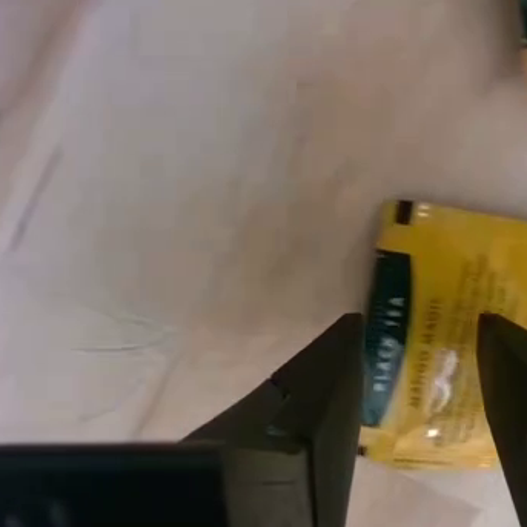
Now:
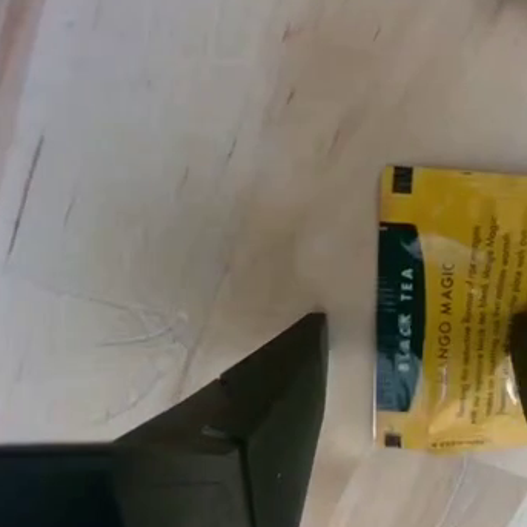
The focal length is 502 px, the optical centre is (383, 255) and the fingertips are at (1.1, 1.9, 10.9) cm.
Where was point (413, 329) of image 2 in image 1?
[393, 353]
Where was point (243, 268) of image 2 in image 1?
[233, 287]
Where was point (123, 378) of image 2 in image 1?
[103, 384]
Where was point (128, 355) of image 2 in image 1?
[110, 362]
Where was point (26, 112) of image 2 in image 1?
[46, 127]
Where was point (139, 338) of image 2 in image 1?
[123, 346]
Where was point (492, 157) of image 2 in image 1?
[484, 202]
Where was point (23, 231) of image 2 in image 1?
[28, 234]
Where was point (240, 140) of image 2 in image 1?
[250, 167]
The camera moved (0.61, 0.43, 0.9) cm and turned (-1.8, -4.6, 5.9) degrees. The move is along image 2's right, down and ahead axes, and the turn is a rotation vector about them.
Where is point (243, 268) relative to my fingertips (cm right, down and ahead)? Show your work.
Match in image 1: (233, 287)
Lens distortion: small
Without the rotation = (233, 287) rotated by (1.8, 4.6, -5.9) degrees = (279, 284)
Shift in x = 279 - 243 = 36 px
Pixels from centre = 279 - 383 = -104 px
Depth = (focal length * move right - pixels from centre * move ahead) / shift = (502 * 0.61 - (-104) * 0.9) / 36 = (306.22 - (-93.6)) / 36 = 399.82 / 36 = 11.1 cm
Right of the camera = (x - centre x) * depth / focal length = (243 - 383) * 11.1 / 502 = -3.1 cm
Down from the camera = (y - centre y) * depth / focal length = (268 - 255) * 11.1 / 502 = 0.3 cm
Offset = (right, down, depth) - fingertips = (-3.1, 0.3, 11.1) - (1.1, 1.9, 10.9) = (-4.2, -1.6, 0.2) cm
Between the fingers? maybe
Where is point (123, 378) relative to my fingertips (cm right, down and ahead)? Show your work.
Match in image 1: (103, 384)
Lens distortion: small
Without the rotation = (103, 384) rotated by (1.8, 4.6, -5.9) degrees = (169, 387)
Shift in x = 169 - 123 = 46 px
Pixels from centre = 169 - 383 = -214 px
Depth = (focal length * move right - pixels from centre * move ahead) / shift = (502 * 0.61 - (-214) * 0.9) / 46 = (306.22 - (-192.6)) / 46 = 498.82 / 46 = 10.8 cm
Right of the camera = (x - centre x) * depth / focal length = (123 - 383) * 10.8 / 502 = -5.6 cm
Down from the camera = (y - centre y) * depth / focal length = (378 - 255) * 10.8 / 502 = 2.6 cm
Offset = (right, down, depth) - fingertips = (-5.6, 2.6, 10.8) - (1.1, 1.9, 10.9) = (-6.7, 0.7, -0.1) cm
Between the fingers? no
